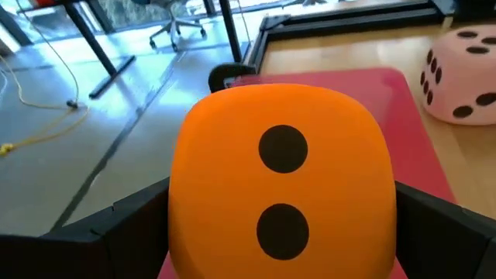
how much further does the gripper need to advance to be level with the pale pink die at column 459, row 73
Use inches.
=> 5.5 inches ahead.
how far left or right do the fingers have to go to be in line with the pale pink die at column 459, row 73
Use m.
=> Best guess: 0.181 meters to the right.
